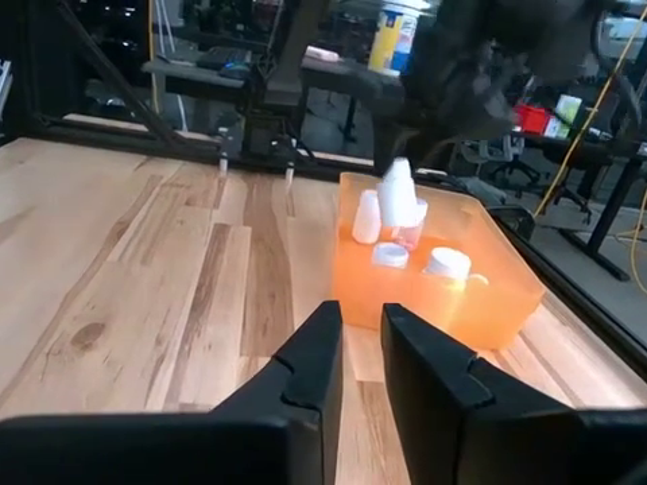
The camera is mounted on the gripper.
Q1. Guess how far the point at column 573, row 384 is from the lens. A rough figure will do.
A1. about 37 centimetres

Q2. am i right that the point at column 615, row 241 is further from camera than the point at column 287, row 105
Return a boolean.
A2. true

Q3. What is the range offset of the point at column 515, row 348 behind the point at column 379, row 412? A rough figure will do.
A3. about 10 centimetres

Q4. What's the distance to the point at column 251, row 388 from the camera position? A rough figure will do.
A4. about 7 centimetres

Q5. Tell me how far it is between the point at column 615, row 241 and the point at column 251, row 388. A rough figure will do.
A5. about 401 centimetres

